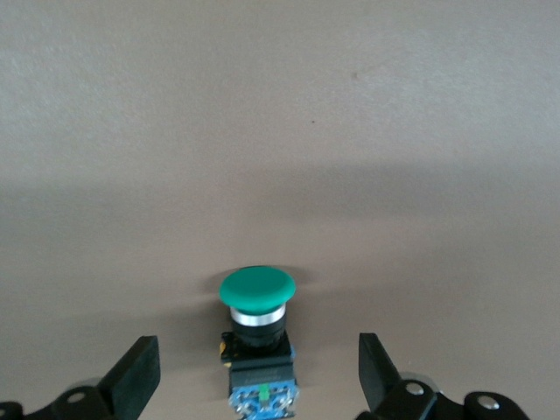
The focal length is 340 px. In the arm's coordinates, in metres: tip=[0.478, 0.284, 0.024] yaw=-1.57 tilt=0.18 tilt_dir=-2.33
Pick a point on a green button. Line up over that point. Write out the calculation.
Green button: pixel (256, 301)
Where the gripper would land: (260, 333)
Error right in the image ~ -0.001 m
Error up in the image ~ 0.019 m
Image right, in the arm's axes = (cos(yaw), sin(yaw)) = (cos(-1.57), sin(-1.57)) = (0.001, -1.000)
Image up, in the arm's axes = (-sin(yaw), cos(yaw)) = (1.000, 0.001)
Move = error right * image right + error up * image up = -0.001 * (0.001, -1.000) + 0.019 * (1.000, 0.001) = (0.019, 0.001) m
New position = tip + move = (0.478, 0.284) + (0.019, 0.001) = (0.497, 0.285) m
Length of the move = sqrt(0.019**2 + 0.001**2) = 0.019 m
Lined up already (within 0.02 m)? 0.019 < 0.02, so yes
